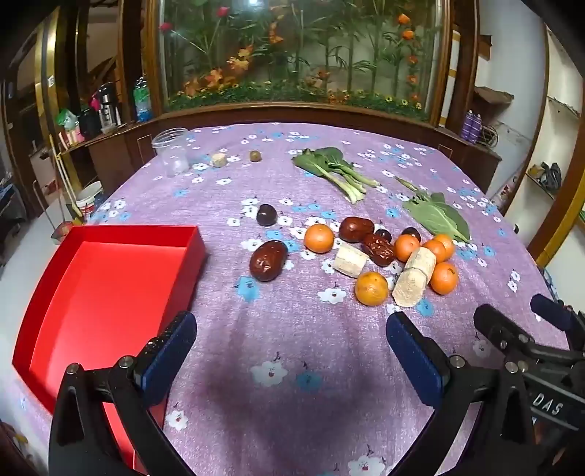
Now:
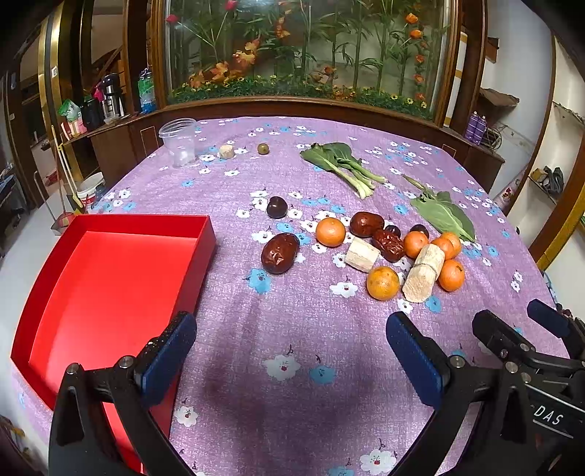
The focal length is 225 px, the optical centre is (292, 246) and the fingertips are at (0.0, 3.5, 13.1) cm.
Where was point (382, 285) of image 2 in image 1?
[370, 291]
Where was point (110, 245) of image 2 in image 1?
[106, 255]
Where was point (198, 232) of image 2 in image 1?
[187, 242]
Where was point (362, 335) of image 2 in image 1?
[350, 341]
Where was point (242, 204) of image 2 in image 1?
[233, 212]
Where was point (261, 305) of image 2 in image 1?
[249, 312]
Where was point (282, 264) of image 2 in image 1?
[270, 271]
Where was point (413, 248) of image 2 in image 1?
[404, 252]
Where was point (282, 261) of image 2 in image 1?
[269, 269]
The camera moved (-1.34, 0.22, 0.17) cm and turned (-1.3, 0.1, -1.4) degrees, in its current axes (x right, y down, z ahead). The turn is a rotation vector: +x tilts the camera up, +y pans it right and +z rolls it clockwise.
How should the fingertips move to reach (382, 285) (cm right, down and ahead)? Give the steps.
Match in image 1: (370, 291)
Lens distortion: too large to triangulate
Depth by eye ≈ 19.4 cm
Right of the camera ≈ 8.4 cm
Down from the camera ≈ 3.6 cm
From the fingertips = (right, down, depth) - fingertips = (8.4, 3.6, 19.4) - (0.0, 3.5, 13.1) = (8.4, 0.1, 6.3) cm
If I closed now, would that point be between the fingertips? no
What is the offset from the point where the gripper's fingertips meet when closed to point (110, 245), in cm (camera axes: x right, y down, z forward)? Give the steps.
Match in image 1: (106, 255)
Lens distortion: too large to triangulate
Depth by eye ≈ 21.9 cm
Right of the camera ≈ -23.3 cm
Down from the camera ≈ -0.1 cm
From the fingertips = (right, down, depth) - fingertips = (-23.3, -0.1, 21.9) - (0.0, 3.5, 13.1) = (-23.3, -3.6, 8.8) cm
If I closed now, would that point be between the fingertips? no
